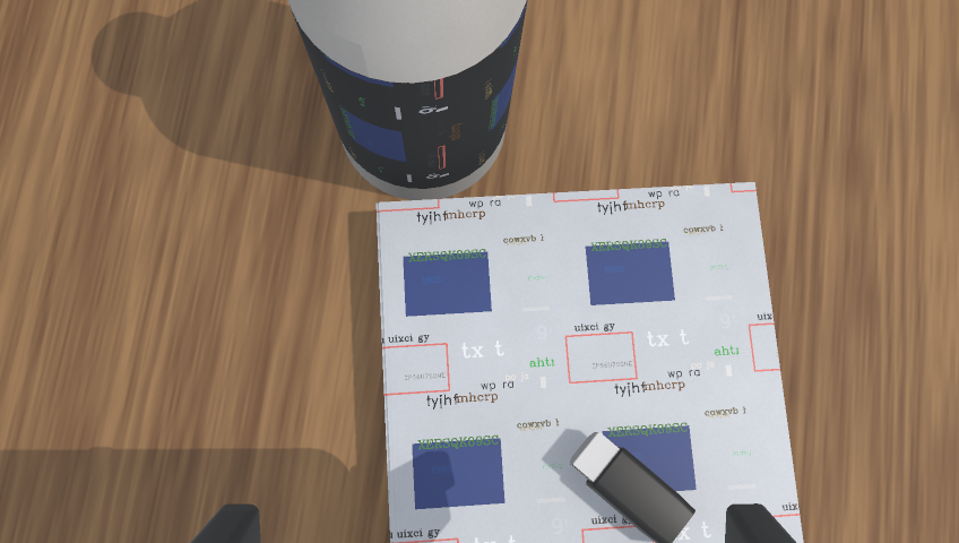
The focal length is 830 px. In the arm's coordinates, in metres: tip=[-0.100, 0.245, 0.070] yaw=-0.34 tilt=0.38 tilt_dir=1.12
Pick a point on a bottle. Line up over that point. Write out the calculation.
Bottle: pixel (415, 86)
Where the gripper would land: (477, 494)
Offset right in the picture ≈ -0.017 m
Offset up in the picture ≈ 0.101 m
Picture right, in the arm's axes = (cos(yaw), sin(yaw)) = (cos(-0.34), sin(-0.34)) = (0.943, -0.333)
Picture up, in the arm's axes = (-sin(yaw), cos(yaw)) = (0.333, 0.943)
Move = offset right × picture right + offset up × picture up = -0.017 × (0.943, -0.333) + 0.101 × (0.333, 0.943) = (0.018, 0.101) m
Target = tip + move = (-0.100, 0.245) + (0.018, 0.101) = (-0.082, 0.346) m
Distance to move = √(0.018² + 0.101²) = 0.103 m
Lined up already (within 0.02 m)? 0.103 ≥ 0.02, so no
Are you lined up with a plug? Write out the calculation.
Plug: pixel (632, 489)
Where the gripper would land: (477, 494)
Offset right in the picture ≈ 0.046 m
Offset up in the picture ≈ 0.002 m
Picture right, in the arm's axes = (cos(yaw), sin(yaw)) = (cos(-0.34), sin(-0.34)) = (0.943, -0.333)
Picture up, in the arm's axes = (-sin(yaw), cos(yaw)) = (0.333, 0.943)
Move = offset right × picture right + offset up × picture up = 0.046 × (0.943, -0.333) + 0.002 × (0.333, 0.943) = (0.044, -0.013) m
Target = tip + move = (-0.100, 0.245) + (0.044, -0.013) = (-0.056, 0.232) m
Distance to move = √(0.044² + (-0.013)²) = 0.046 m
Lined up (within 0.02 m)? 0.046 ≥ 0.02, so no
